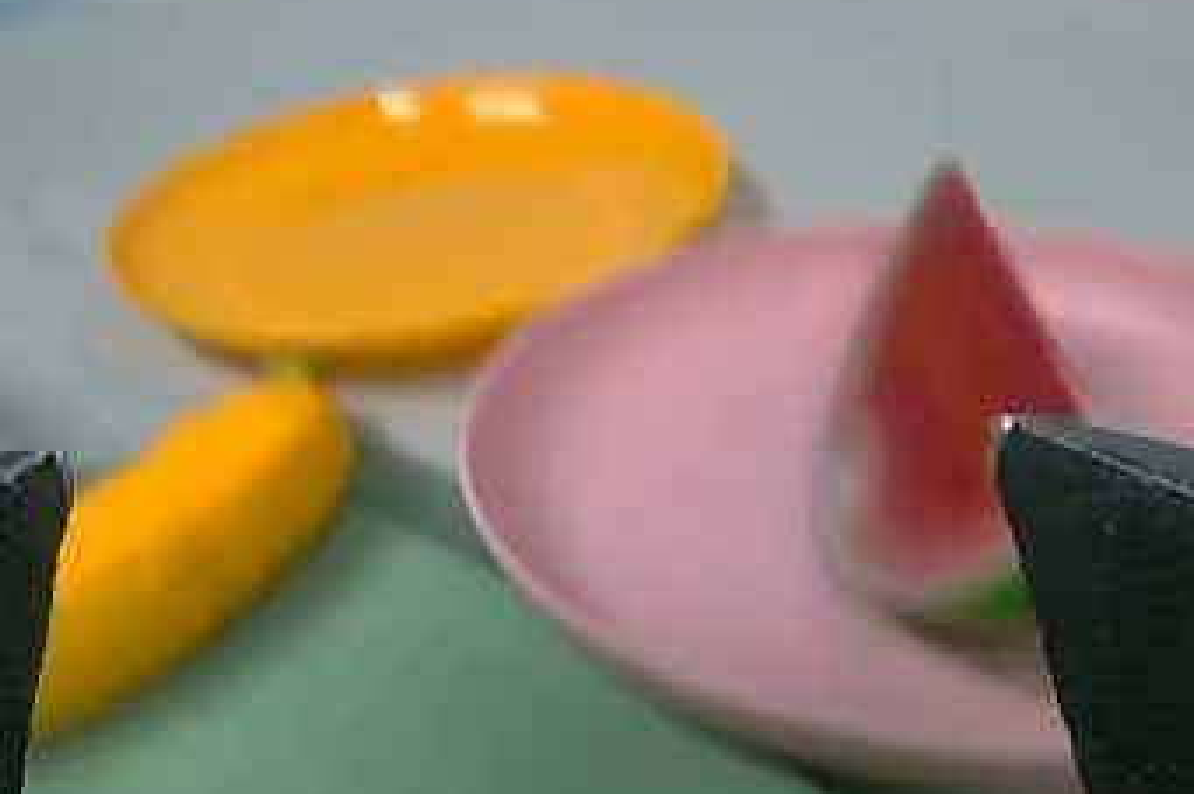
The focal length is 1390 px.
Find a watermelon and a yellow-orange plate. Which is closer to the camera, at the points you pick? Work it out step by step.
Watermelon: at (954, 351), depth ≈ 26.1 cm
Yellow-orange plate: at (386, 229), depth ≈ 45.0 cm
Depths: 26.1 < 45.0
Closer: watermelon
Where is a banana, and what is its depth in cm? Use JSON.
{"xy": [183, 536], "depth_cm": 26.8}
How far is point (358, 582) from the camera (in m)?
0.289
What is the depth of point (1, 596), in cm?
8.8
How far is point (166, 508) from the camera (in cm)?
27.1
